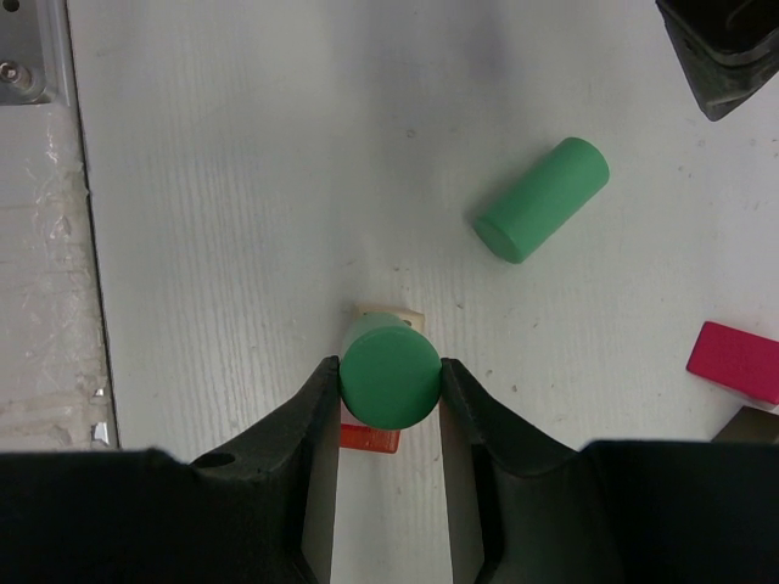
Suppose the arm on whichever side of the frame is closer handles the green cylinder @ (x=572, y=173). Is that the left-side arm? no
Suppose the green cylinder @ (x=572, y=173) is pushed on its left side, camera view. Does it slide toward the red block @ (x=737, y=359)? yes
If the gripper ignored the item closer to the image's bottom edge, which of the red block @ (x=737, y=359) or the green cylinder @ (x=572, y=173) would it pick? the green cylinder
